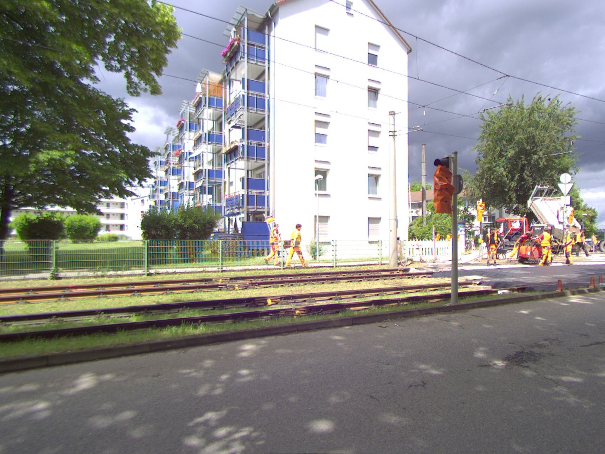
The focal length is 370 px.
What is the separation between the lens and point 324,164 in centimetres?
2264

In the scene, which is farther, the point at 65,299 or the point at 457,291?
the point at 457,291

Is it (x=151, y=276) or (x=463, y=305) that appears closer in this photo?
(x=463, y=305)

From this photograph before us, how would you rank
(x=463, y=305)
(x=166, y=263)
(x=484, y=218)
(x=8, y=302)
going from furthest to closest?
(x=484, y=218), (x=166, y=263), (x=8, y=302), (x=463, y=305)

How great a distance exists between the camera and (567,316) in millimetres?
6590

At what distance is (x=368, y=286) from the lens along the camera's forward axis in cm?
1011

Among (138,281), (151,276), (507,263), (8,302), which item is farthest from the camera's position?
(507,263)

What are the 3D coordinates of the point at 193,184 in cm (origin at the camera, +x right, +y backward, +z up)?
(-903, -3123, 340)

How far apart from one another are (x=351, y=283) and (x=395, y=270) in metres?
4.69

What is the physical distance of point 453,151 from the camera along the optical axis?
812cm

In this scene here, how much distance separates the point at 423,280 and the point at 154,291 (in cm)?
820

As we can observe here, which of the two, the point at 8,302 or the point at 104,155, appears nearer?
the point at 8,302

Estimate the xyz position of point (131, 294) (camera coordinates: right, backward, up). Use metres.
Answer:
(-4.05, -8.90, -1.54)

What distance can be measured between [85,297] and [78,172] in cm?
1020

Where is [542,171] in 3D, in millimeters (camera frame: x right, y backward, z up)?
(29372, -44983, 6556)

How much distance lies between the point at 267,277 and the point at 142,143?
8.16 meters

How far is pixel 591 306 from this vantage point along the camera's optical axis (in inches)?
293

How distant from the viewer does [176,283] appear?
9.78 m

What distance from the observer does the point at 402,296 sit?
876 cm

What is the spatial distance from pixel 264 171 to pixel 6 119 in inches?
461

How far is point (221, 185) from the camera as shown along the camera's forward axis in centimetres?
2994

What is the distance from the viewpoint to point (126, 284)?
10.5m

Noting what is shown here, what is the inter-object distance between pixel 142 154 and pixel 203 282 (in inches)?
293
